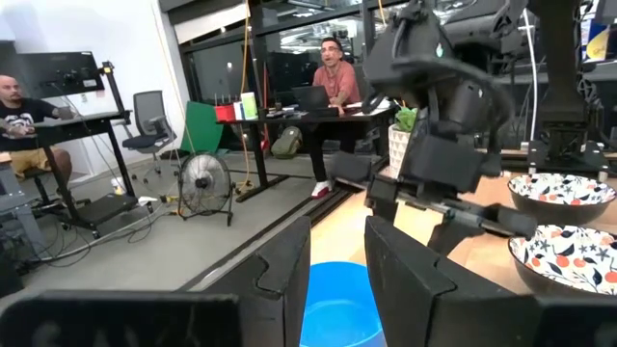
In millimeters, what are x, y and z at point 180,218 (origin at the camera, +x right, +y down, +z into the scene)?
(-1142, 360, 2726)

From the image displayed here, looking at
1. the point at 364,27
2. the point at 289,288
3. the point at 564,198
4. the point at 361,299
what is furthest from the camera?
the point at 364,27

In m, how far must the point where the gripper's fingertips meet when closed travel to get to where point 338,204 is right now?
0.508

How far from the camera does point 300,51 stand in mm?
3548

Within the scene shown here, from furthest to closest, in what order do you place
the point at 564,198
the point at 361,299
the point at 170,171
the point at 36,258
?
the point at 170,171 → the point at 36,258 → the point at 564,198 → the point at 361,299

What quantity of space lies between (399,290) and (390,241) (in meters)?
0.013

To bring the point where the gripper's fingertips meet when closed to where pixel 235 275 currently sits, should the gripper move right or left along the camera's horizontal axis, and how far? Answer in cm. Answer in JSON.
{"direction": "left", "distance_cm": 2.6}

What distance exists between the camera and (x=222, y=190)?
8.409ft

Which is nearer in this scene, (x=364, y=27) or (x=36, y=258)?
(x=36, y=258)

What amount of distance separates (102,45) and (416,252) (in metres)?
4.636

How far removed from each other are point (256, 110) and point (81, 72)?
168.7cm

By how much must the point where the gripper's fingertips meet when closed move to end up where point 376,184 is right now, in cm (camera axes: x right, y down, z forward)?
(4.8, -1.3, 16.9)

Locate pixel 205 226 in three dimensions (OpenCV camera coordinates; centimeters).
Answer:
(-85.3, 39.5, 252.5)

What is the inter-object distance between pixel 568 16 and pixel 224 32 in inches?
166.25

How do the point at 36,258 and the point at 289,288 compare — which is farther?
the point at 36,258

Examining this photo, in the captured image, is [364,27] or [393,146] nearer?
[393,146]

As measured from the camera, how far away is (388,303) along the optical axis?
3.26 inches

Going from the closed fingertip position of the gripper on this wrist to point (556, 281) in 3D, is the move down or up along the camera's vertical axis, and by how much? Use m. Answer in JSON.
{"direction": "down", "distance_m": 0.072}

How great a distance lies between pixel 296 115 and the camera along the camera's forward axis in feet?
7.815

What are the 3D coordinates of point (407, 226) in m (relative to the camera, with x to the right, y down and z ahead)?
(0.155, 0.080, 0.504)

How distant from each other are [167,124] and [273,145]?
122.6 cm

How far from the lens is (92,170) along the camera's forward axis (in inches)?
142.09

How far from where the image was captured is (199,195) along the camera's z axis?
8.456 ft

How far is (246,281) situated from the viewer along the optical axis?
0.061 metres

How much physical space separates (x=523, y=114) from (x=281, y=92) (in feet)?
9.574

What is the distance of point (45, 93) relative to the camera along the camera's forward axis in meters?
2.529

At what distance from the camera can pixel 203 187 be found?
257.0 cm
